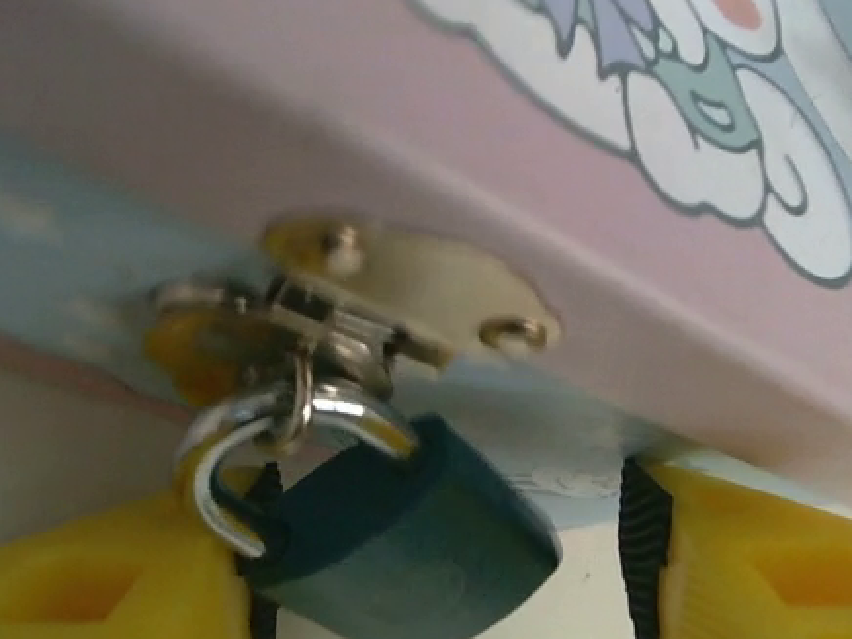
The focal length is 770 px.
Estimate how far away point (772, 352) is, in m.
0.062
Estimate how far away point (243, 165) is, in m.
0.047
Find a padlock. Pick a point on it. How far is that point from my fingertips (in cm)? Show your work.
Where the fingertips would meet: pixel (451, 503), depth ≈ 9.4 cm
Padlock: pixel (401, 546), depth ≈ 7.4 cm
Forward = object depth - fingertip depth = 7.4 - 9.4 = -2.0 cm
Right of the fingertips ≈ -0.5 cm
Down from the fingertips ≈ -0.3 cm
Total distance = sqrt(forward^2 + right^2 + down^2) = sqrt((-2.0)^2 + (-0.5)^2 + (-0.3)^2) = 2.1 cm
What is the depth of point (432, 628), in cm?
8.4
